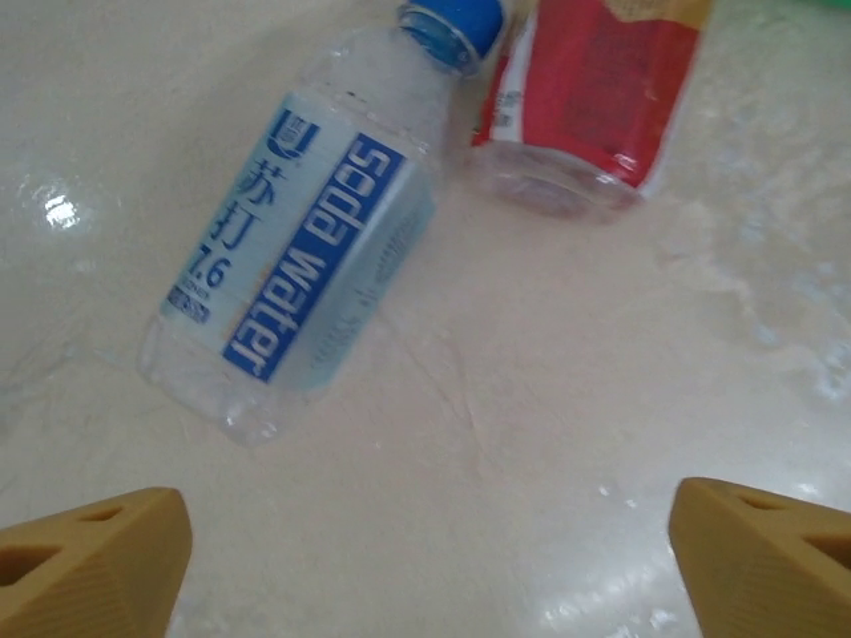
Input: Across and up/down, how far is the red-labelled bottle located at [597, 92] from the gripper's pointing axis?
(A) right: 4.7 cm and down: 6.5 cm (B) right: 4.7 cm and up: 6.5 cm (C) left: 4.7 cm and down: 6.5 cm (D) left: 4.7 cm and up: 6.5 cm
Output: B
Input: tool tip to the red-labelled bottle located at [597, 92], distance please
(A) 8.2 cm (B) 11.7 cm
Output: B
